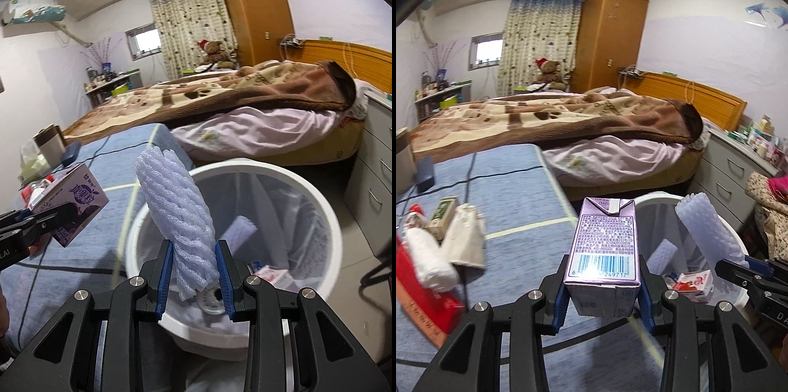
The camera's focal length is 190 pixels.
Range to the paper bag at (463, 238)? Reply in plain English.
That's 0.175 metres.
Tell me the distance between the camera and the purple drink carton at (605, 244). Reply in plain English.
Estimated at 0.098 metres.
Is it the blue table at (510, 187) or the bed at (576, 126) that's farther from the camera? Reply in plain English.
I'd go with the bed.
Estimate how far the purple drink carton at (605, 244) lies from the surface at (571, 131) in the physical scene. Reply in plain English.
About 0.562 metres apart.
Tell me how far into the scene the red-and-white carton at (692, 283) sits, measured from the camera. Reply in plain English.
Approximately 0.267 metres.
Distance of the surface at (542, 107) from the lens? Reply in plain English.
It's about 0.934 metres away.
